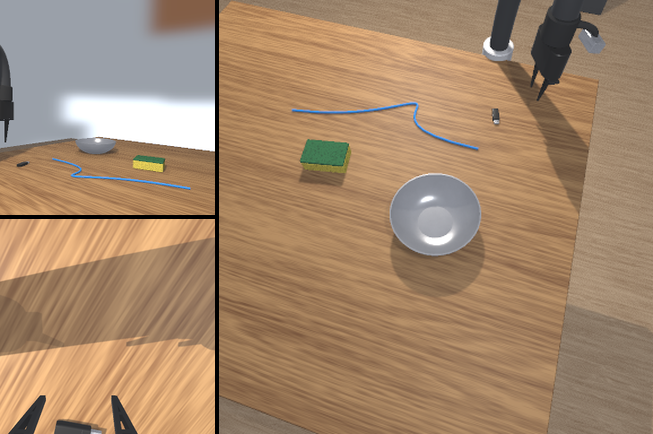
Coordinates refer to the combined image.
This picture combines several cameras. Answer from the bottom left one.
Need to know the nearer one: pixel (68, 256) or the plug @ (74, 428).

pixel (68, 256)

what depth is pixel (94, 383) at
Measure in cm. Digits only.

22.2

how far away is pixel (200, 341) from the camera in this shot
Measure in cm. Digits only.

21.6

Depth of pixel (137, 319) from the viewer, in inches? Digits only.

8.1

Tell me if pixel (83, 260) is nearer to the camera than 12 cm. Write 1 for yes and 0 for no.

0

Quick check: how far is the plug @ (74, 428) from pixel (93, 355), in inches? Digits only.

3.2

